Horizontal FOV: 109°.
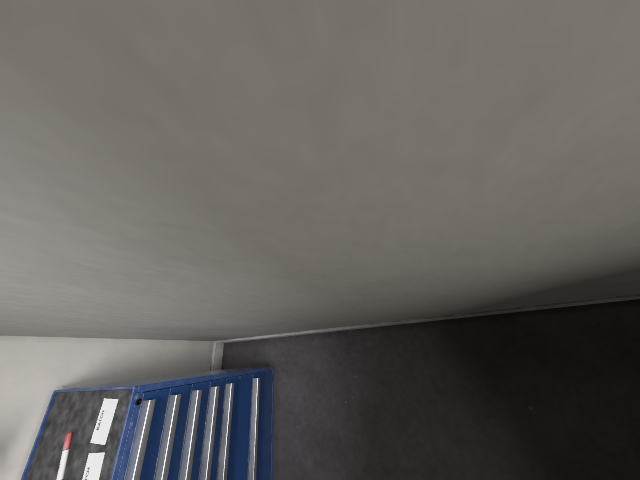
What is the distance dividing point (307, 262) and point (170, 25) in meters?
0.330

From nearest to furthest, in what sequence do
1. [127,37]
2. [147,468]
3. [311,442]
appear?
[127,37] → [147,468] → [311,442]

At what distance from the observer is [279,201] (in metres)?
0.239

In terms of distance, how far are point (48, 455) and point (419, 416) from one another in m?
1.596

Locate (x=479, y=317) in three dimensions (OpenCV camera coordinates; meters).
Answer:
(0.932, 0.453, 1.344)

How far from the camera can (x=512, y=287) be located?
0.731 m

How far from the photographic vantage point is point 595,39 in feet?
0.417

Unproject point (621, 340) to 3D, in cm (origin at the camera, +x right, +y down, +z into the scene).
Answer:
(146.4, 48.8, 111.7)

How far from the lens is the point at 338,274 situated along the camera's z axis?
18.82 inches

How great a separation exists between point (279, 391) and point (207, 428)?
23.86 inches

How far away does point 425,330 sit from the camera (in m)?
1.411

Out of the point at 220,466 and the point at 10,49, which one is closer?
the point at 10,49

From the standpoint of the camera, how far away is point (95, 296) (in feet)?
1.623

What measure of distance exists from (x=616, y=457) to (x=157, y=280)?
6.166 feet

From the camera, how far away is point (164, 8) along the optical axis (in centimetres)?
10.4

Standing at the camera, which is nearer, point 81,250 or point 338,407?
point 81,250

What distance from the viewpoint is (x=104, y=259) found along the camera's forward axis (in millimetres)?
333

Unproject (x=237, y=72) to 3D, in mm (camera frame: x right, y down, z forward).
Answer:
(-46, -94, 129)

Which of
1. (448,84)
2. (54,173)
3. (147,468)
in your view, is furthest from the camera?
(147,468)

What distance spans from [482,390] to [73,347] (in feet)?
6.551

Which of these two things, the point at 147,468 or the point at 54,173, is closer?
the point at 54,173

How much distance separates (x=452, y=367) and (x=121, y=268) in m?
1.564

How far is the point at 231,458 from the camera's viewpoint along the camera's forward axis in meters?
1.128
